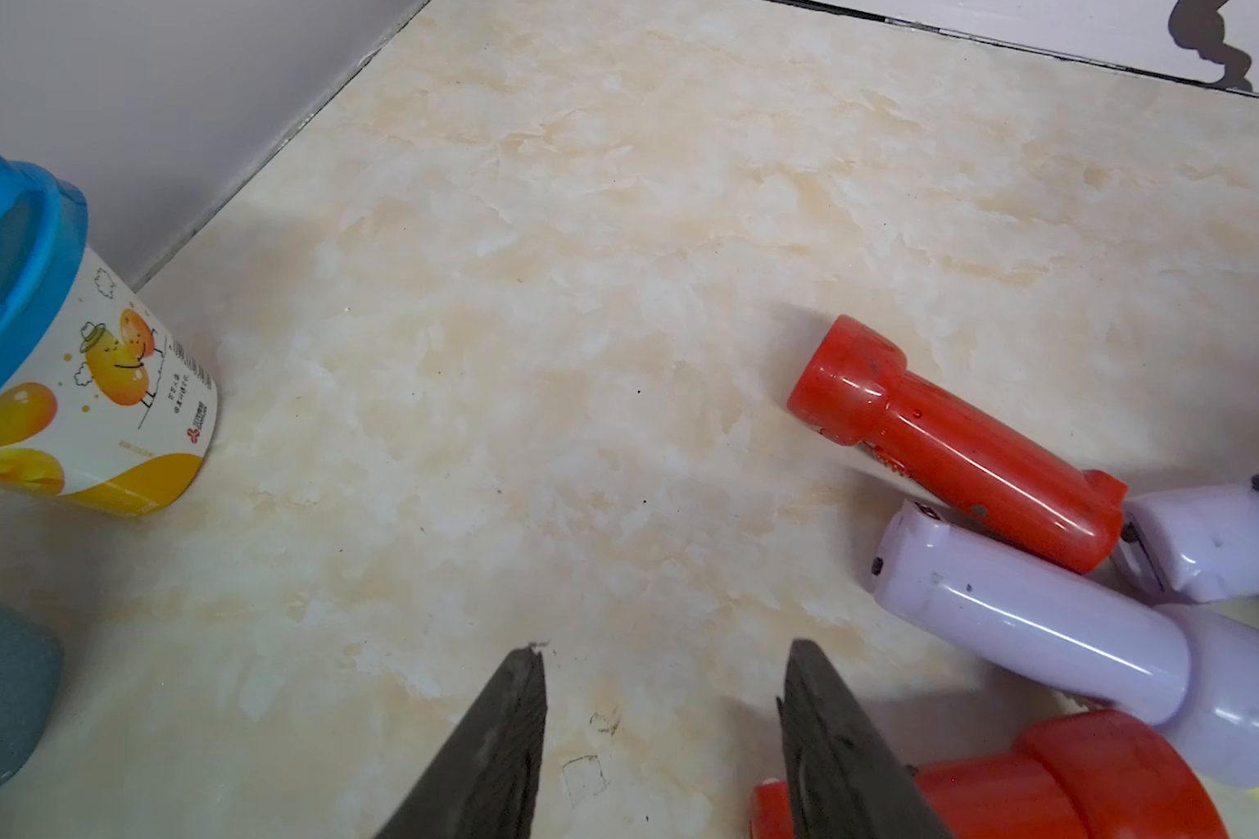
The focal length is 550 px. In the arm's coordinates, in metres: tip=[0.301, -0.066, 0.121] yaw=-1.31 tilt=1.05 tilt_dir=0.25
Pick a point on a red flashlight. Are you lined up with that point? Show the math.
Red flashlight: pixel (1050, 505)
Spot straight below the gripper: (645, 718)
Gap right in the image ≈ 0.142 m
Gap up in the image ≈ 0.059 m
Image right, in the arm's axes = (cos(yaw), sin(yaw)) = (cos(-1.31), sin(-1.31)) = (0.258, -0.966)
Image up, in the arm's axes = (-sin(yaw), cos(yaw)) = (0.966, 0.258)
Move = gap right × image right + gap up × image up = 0.142 × (0.258, -0.966) + 0.059 × (0.966, 0.258) = (0.094, -0.122) m
Goal = tip + move = (0.301, -0.066) + (0.094, -0.122) = (0.395, -0.188) m
Length of the move = √(0.094² + (-0.122)²) = 0.154 m
Lined up (within 0.02 m)? 0.154 ≥ 0.02, so no
